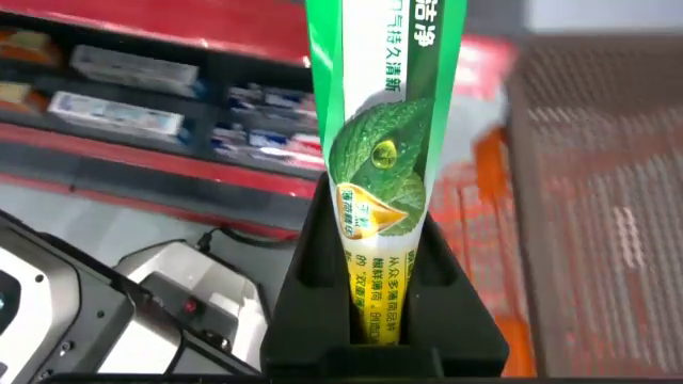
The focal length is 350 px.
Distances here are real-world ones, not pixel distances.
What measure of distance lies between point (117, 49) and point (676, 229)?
2.667ft

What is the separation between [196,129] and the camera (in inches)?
23.13

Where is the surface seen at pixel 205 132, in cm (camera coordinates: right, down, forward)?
(-22.4, -10.0, 58.7)

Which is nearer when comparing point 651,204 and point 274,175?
point 651,204

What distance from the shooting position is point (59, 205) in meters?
1.059

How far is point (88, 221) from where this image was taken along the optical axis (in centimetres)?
105.1

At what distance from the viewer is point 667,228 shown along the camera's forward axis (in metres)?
0.359

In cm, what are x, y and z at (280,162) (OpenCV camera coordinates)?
(-9.7, -4.9, 57.9)

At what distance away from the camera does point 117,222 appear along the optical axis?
104.8 centimetres

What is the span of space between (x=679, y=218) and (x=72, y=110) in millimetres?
836

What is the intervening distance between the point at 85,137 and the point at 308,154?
1.319 ft

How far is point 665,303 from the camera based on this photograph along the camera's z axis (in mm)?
346

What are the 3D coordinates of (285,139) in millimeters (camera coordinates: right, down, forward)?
(-87, -87, 569)

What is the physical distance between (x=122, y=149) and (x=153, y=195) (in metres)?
0.384

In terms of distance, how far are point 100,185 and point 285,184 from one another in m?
0.670

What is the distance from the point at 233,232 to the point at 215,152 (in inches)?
20.51

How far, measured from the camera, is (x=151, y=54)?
1.946ft

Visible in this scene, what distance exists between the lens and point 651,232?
0.358 m

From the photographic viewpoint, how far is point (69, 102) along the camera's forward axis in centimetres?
57.6
